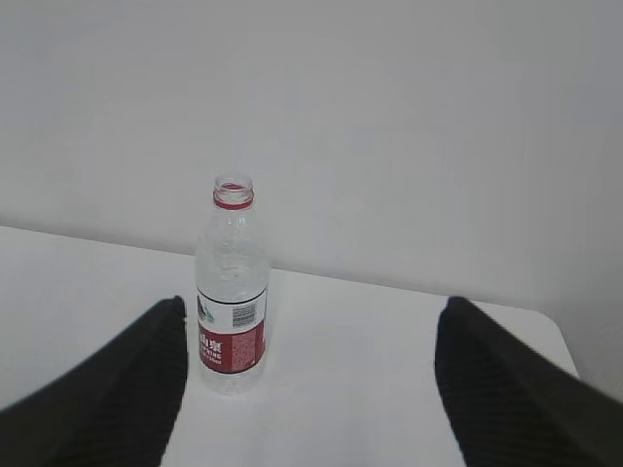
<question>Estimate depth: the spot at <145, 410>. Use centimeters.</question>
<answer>Depth: 9.0cm.</answer>
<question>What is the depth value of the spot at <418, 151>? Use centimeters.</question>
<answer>Looks like 53.2cm.</answer>
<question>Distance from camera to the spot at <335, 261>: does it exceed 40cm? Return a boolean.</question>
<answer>True</answer>
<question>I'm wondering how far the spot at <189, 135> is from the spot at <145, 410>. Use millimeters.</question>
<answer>I'd say 503mm.</answer>
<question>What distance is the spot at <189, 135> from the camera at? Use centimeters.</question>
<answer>That's 56.2cm.</answer>
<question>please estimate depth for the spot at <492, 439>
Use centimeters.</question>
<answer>Approximately 8.8cm.</answer>
